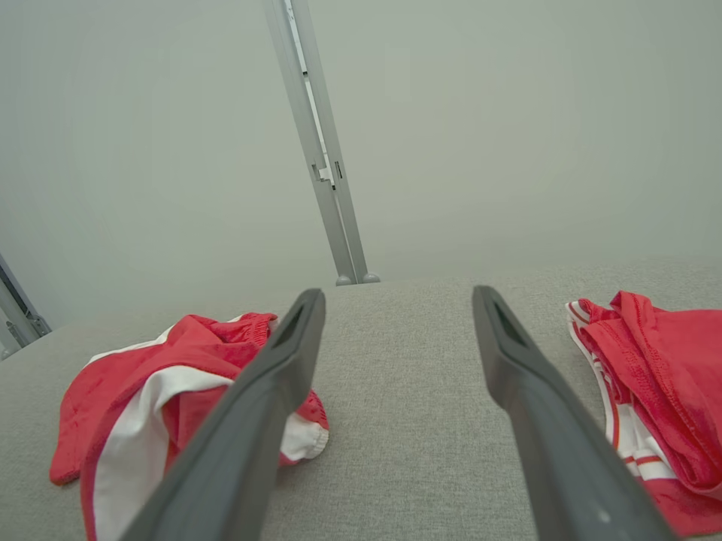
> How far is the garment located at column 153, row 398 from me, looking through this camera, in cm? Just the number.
18.9
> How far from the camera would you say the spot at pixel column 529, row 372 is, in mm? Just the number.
80
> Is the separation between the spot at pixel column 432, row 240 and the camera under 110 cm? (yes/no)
yes
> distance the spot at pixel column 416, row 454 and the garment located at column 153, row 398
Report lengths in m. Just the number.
0.170
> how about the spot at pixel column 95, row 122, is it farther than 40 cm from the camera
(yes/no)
yes
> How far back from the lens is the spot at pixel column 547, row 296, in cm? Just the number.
39.6
